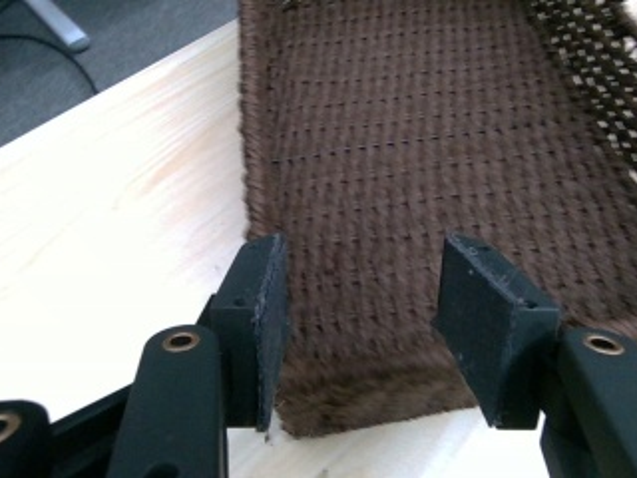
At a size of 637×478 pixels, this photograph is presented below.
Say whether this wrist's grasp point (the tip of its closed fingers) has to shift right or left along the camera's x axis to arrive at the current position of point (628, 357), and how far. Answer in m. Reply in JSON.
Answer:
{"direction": "right", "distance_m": 0.035}

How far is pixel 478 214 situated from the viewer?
0.940 ft

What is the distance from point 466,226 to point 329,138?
119 millimetres

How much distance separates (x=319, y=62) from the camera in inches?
14.34

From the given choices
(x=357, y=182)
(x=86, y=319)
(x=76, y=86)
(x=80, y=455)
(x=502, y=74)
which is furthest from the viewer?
(x=76, y=86)

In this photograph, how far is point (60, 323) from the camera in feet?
0.872

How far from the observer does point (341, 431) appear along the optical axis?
0.230 metres

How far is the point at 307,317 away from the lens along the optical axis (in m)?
0.257

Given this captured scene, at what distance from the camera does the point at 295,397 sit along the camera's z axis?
0.172 meters

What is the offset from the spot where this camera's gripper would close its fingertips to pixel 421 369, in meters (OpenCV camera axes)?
(0.027, 0.042, 0.050)

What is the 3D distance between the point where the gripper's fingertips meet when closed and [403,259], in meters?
0.165

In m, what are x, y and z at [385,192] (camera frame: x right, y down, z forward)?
(0.046, -0.032, 0.299)

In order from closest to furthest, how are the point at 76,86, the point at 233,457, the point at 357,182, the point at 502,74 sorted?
the point at 233,457 < the point at 357,182 < the point at 502,74 < the point at 76,86

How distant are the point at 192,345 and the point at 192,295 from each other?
210 millimetres

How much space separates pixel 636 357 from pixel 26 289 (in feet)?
1.044

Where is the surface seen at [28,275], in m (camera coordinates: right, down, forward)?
(-0.188, 0.024, 0.283)

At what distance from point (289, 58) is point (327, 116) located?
7.1 cm

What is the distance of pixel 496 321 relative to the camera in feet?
0.257

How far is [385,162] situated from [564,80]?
16.6cm

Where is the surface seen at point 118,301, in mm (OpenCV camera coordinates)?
(-124, 39, 270)

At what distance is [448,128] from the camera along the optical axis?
1.066 feet

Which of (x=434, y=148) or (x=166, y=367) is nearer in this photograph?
(x=166, y=367)

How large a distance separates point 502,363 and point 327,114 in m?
0.287

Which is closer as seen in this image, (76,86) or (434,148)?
(434,148)

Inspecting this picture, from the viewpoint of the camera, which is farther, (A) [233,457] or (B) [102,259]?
(B) [102,259]

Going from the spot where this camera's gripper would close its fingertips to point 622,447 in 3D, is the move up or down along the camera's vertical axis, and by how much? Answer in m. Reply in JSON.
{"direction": "down", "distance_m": 0.017}

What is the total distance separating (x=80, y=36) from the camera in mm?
1464
